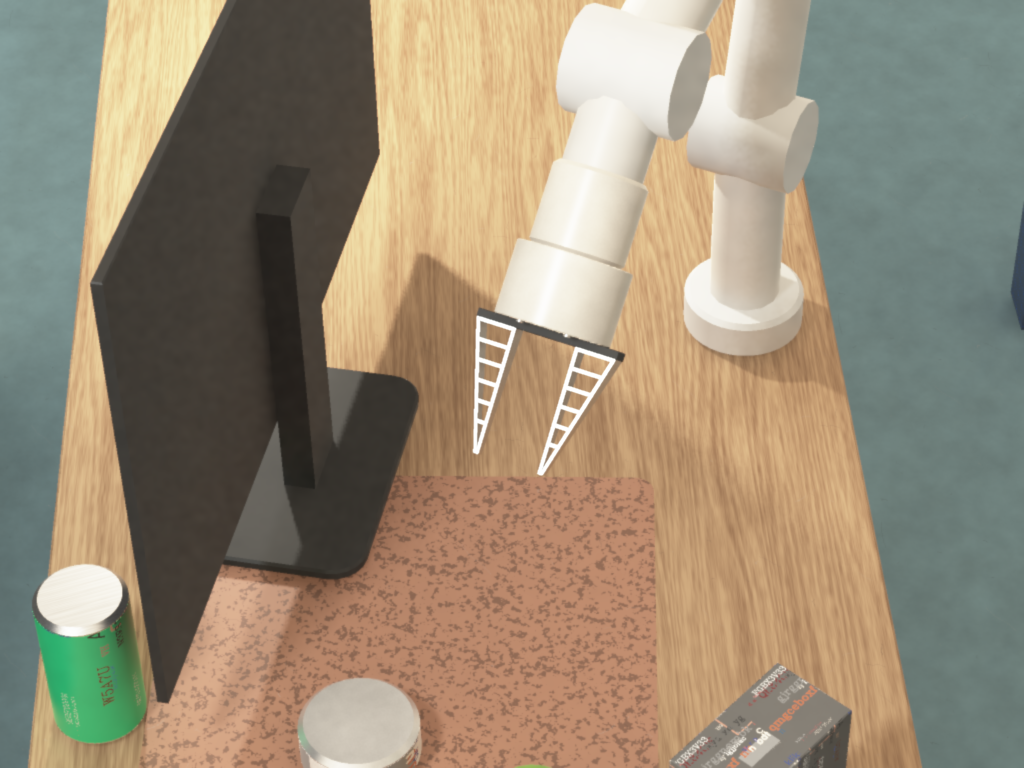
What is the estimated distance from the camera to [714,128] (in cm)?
207.4

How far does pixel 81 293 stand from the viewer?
2269 millimetres

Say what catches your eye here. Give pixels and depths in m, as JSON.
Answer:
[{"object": "can", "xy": [360, 726], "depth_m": 1.877}]

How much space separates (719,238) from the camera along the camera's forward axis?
215.2 centimetres

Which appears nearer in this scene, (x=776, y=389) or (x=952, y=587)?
(x=776, y=389)

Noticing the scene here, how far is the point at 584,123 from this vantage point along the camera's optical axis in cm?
178.2

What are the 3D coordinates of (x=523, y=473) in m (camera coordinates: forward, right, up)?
(2.105, 0.009, -0.069)

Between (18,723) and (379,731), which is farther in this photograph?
(18,723)

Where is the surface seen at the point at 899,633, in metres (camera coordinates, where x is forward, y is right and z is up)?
(3.173, 0.452, -0.291)

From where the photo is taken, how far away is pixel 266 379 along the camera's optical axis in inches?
78.60

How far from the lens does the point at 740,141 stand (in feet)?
6.78

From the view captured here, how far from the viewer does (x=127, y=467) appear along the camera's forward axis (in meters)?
1.69

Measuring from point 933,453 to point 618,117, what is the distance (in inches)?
66.95

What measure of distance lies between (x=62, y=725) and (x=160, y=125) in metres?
0.70

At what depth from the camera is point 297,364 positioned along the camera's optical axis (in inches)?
78.51

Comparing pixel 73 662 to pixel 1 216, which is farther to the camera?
pixel 1 216

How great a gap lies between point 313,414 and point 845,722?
0.52 meters

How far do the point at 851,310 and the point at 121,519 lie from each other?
5.571 ft
